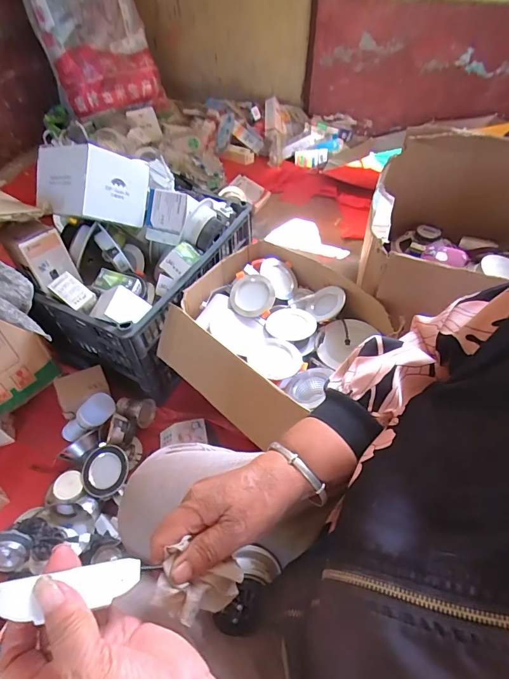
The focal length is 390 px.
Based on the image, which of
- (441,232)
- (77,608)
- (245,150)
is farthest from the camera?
(245,150)

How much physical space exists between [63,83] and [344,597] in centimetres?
220.7

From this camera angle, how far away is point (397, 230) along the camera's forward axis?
3.636ft

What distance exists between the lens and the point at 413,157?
0.952 meters

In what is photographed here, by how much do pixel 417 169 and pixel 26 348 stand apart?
0.986 meters

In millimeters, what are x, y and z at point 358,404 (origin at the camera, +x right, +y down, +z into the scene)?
(88, 55, 328)

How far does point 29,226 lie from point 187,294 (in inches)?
13.68

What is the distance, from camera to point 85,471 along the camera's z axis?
31.22 inches

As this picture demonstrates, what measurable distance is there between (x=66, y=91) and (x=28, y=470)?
5.639 feet

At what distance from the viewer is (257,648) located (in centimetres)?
32.9

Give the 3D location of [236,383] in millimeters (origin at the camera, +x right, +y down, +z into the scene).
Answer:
(-31, 76, 664)

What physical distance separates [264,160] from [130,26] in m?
0.926

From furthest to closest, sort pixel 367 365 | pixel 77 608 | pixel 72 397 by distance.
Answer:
pixel 72 397 > pixel 367 365 > pixel 77 608

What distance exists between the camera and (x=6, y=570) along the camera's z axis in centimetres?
71.0

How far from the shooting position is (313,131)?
1776 mm

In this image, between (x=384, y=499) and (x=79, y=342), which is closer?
(x=384, y=499)

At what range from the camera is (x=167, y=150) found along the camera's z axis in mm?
1506

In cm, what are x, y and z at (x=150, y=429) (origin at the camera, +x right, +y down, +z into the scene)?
(-24.1, 20.9, 89.5)

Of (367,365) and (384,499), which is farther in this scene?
(367,365)

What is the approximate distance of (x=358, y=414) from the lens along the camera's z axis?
0.325 metres

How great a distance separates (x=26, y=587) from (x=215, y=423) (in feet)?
2.117

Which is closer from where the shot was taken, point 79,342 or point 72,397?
point 72,397

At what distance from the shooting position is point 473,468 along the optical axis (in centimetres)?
20.8
